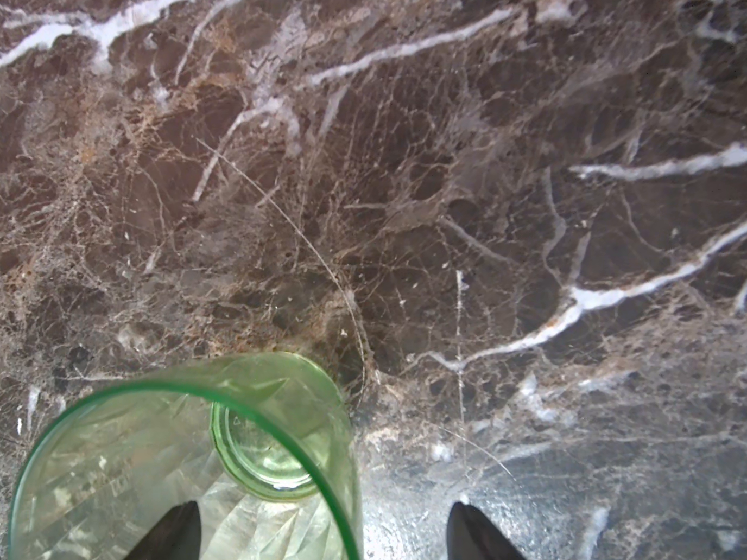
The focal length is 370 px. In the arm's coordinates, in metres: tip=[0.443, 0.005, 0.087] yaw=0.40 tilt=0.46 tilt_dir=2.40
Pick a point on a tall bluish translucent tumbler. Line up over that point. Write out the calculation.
Tall bluish translucent tumbler: at (229, 433)
Going straight down, the gripper lands at: (346, 433)
Gap right in the picture ~ -0.056 m
Gap up in the picture ~ -0.004 m
Picture right, in the arm's axes = (cos(yaw), sin(yaw)) = (cos(0.40), sin(0.40)) = (0.921, 0.389)
Picture up, in the arm's axes = (-sin(yaw), cos(yaw)) = (-0.389, 0.921)
Move = gap right * picture right + gap up * picture up = -0.056 * (0.921, 0.389) + (-0.004) * (-0.389, 0.921) = (-0.050, -0.025) m
Target = tip + move = (0.443, 0.005) + (-0.050, -0.025) = (0.393, -0.020) m
Length of the move = sqrt((-0.050)**2 + (-0.025)**2) = 0.056 m
Already lined up (within 0.02 m)? 0.056 >= 0.02, so no
